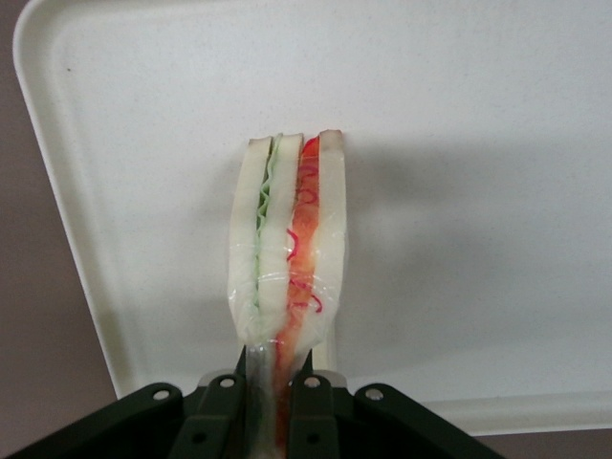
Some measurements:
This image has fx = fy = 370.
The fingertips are 6 cm off the table.
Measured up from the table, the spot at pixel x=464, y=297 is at 0 cm.
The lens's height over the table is 20 cm.
